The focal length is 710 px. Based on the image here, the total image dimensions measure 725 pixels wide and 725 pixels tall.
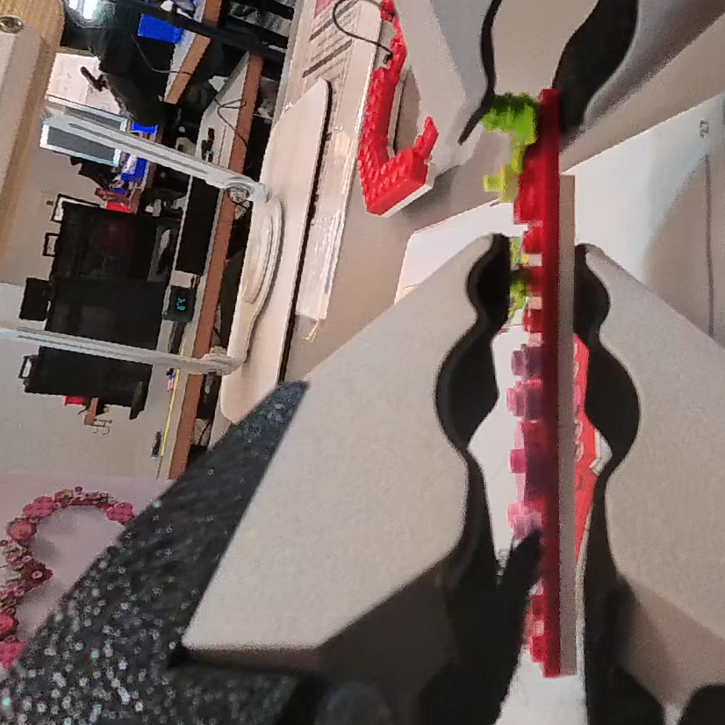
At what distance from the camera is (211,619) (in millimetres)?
73

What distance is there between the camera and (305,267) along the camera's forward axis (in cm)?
43.4

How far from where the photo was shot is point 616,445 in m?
0.10

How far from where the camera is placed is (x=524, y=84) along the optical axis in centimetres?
21.9
